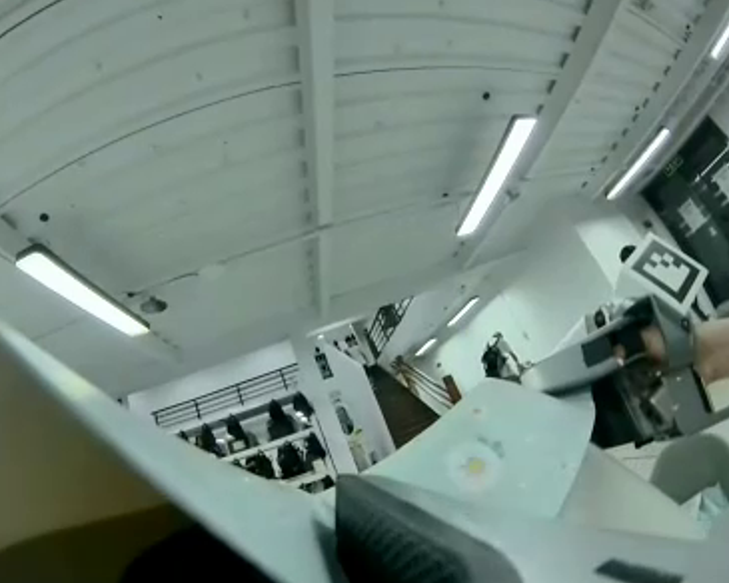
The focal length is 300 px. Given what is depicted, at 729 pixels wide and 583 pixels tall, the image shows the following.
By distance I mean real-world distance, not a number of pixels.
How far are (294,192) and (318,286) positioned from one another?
3.855 feet

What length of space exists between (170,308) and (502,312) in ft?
16.659

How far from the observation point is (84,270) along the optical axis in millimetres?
1602

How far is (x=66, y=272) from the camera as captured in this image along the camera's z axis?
3.789 feet

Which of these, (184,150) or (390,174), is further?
(390,174)

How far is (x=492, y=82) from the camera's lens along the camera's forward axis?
6.282 ft

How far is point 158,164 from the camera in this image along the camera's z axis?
1.398 metres

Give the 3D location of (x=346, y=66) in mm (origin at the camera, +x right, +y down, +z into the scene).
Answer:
(-54, -1214, 1469)

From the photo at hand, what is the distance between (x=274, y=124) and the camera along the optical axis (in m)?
1.583

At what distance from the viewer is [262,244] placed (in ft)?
7.810

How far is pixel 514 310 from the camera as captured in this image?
16.439ft

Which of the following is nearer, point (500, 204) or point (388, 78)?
point (388, 78)

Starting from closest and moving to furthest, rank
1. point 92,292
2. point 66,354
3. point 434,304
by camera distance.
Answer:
point 92,292 < point 66,354 < point 434,304

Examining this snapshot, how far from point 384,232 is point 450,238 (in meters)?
1.089

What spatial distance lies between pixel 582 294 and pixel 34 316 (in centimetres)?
599.0

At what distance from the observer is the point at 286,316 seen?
353.7cm

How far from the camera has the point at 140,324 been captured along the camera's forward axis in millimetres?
1848

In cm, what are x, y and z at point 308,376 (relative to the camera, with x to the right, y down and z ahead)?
(-62.5, 96.8, 328.7)

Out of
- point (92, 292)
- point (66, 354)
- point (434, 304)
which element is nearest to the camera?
point (92, 292)

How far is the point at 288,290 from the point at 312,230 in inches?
42.97

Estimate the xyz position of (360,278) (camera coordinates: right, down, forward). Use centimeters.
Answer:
(-4.4, -15.5, 357.8)

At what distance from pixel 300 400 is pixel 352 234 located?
1.625 metres
